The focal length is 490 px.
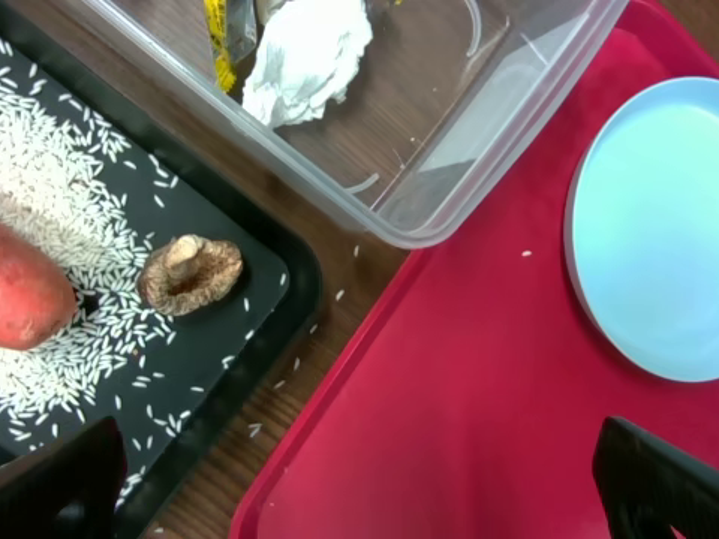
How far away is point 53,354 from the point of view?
0.227 m

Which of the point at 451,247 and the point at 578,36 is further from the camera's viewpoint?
the point at 451,247

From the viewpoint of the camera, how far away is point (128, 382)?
235 millimetres

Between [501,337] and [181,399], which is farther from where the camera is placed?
[501,337]

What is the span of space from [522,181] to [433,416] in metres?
0.145

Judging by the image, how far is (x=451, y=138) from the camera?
0.240 m

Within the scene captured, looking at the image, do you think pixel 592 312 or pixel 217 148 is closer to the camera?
pixel 217 148

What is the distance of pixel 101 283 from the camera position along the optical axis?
9.09 inches

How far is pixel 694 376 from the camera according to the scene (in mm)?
299

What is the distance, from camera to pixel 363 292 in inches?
10.43

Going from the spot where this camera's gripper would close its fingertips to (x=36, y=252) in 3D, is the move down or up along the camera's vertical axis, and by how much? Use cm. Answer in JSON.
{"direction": "up", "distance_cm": 4.1}

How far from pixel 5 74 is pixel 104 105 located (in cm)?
4.4

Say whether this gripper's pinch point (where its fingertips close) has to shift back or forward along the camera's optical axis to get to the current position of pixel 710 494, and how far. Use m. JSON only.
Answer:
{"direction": "back", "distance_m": 0.030}

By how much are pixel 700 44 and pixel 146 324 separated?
0.382 metres

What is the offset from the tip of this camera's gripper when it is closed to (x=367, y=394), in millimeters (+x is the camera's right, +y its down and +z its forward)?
(5, 34, 168)

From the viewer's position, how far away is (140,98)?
0.235 metres

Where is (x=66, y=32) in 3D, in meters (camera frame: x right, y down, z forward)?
(-0.137, -0.111, 0.226)

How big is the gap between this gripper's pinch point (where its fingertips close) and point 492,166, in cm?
11.8

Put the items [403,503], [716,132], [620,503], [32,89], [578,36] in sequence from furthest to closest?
[716,132], [403,503], [32,89], [578,36], [620,503]

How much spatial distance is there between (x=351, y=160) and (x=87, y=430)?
0.202 meters

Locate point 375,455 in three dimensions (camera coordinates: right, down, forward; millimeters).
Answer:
(9, 102, 265)

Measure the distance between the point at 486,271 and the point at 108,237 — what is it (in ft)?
0.652

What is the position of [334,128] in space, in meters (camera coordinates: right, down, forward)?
(-0.013, -0.075, 0.259)

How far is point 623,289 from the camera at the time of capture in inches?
11.87

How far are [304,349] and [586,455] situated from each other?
0.190m

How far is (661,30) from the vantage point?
0.295m

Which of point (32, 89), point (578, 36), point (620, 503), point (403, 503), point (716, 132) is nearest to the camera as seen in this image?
point (620, 503)
